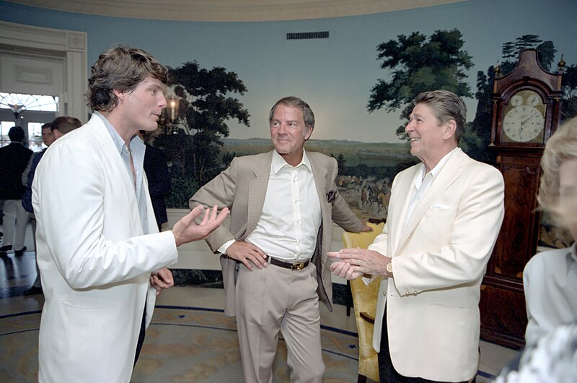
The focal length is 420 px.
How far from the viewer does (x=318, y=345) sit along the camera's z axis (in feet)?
8.59

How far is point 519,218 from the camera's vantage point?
12.7ft

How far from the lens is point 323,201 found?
2.70 m

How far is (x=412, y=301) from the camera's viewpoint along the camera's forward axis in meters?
2.01

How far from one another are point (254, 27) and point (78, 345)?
5.31 metres

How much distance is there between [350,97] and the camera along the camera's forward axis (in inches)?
222

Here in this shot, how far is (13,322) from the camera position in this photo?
14.0 feet

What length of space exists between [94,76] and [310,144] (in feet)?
14.3

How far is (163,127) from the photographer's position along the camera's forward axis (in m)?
6.02

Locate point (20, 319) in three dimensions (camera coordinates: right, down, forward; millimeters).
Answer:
(-2755, 1309, 4352)

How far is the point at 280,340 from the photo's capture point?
4.15 m

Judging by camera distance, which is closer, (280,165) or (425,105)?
(425,105)

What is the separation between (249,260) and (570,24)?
4099mm

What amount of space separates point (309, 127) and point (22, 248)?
21.1 feet

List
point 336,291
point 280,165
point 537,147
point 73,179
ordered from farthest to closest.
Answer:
point 336,291, point 537,147, point 280,165, point 73,179

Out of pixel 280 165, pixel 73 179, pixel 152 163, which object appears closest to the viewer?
pixel 73 179

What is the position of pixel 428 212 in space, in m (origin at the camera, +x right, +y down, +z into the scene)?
(0.65, 0.10, 1.97)

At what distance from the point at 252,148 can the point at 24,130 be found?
380cm

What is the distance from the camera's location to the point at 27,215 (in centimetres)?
658

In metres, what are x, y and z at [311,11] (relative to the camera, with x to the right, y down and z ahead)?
(0.32, -2.41, 5.70)

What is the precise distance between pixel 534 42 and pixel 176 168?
4.70 metres

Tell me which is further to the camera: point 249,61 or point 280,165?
point 249,61
